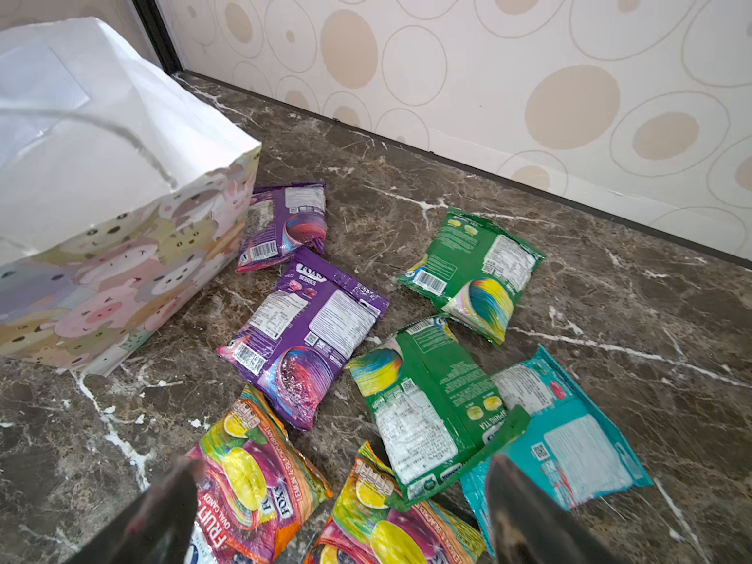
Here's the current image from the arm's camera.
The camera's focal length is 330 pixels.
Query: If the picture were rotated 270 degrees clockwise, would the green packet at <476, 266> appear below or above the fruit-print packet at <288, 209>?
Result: above
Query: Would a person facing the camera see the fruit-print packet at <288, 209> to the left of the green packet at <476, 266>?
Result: no
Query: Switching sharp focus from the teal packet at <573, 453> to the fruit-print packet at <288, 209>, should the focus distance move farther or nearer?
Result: farther
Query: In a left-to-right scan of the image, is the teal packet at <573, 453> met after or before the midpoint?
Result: after
